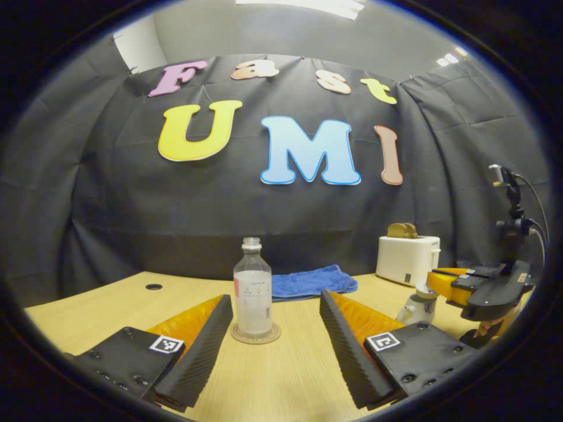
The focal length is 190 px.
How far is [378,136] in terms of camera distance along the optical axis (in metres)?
0.420

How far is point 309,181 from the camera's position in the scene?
0.399m

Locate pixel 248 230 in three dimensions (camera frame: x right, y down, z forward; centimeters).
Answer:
(-6.7, 4.4, 37.5)

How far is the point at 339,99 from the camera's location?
1.375 feet

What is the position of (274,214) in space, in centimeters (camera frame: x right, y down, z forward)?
(-1.5, 0.9, 38.8)

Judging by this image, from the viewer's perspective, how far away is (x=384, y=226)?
0.404 meters

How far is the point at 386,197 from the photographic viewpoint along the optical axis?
1.347 ft

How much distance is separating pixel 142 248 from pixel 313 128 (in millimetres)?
537

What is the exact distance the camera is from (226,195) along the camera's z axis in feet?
1.253

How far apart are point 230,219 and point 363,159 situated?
34.9 centimetres

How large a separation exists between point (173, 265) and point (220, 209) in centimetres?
19.4

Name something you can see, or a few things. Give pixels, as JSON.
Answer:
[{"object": "teapot", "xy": [417, 305]}, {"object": "round coaster", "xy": [257, 340]}, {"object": "folded blue towel", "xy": [311, 281]}, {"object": "worktop", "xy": [282, 381]}, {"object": "white toaster", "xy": [407, 259]}, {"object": "water bottle", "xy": [253, 293]}]

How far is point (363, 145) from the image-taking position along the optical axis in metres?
0.416

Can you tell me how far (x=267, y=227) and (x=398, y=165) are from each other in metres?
0.388

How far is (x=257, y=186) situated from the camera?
385 millimetres
